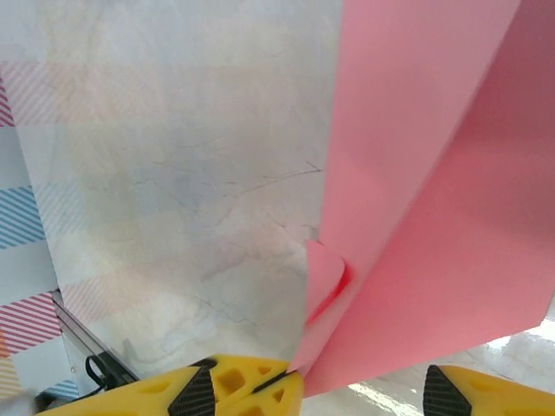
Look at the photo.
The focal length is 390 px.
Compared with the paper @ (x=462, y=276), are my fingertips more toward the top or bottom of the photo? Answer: Bottom
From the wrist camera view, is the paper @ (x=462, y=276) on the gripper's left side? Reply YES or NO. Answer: NO
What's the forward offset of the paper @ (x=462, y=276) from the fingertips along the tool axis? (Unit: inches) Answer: About 2.1in
